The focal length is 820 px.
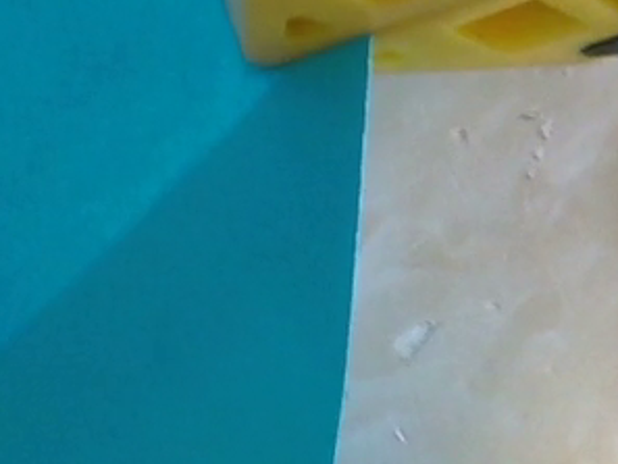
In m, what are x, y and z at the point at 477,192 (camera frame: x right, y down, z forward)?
(0.028, -0.006, 0.136)

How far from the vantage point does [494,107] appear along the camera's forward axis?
14.0 centimetres

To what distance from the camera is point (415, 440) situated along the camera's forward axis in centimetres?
12.6

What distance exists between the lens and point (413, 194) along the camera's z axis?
135mm

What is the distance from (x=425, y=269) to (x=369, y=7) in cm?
6.6

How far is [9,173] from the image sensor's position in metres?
0.126

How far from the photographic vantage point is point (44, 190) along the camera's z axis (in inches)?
4.90

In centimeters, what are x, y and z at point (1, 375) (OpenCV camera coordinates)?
(-4.6, 2.1, 11.9)

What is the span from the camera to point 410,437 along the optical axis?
12.6cm

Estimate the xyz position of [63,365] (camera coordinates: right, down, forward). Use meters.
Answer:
(-0.036, 0.019, 0.117)

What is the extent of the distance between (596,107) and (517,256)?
3.0 centimetres

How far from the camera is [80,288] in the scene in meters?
0.119

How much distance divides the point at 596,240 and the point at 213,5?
7.2 cm

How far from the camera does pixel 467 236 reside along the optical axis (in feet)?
0.440

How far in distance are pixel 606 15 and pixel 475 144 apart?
0.063 meters

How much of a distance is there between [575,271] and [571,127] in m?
0.025

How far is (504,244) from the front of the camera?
134mm
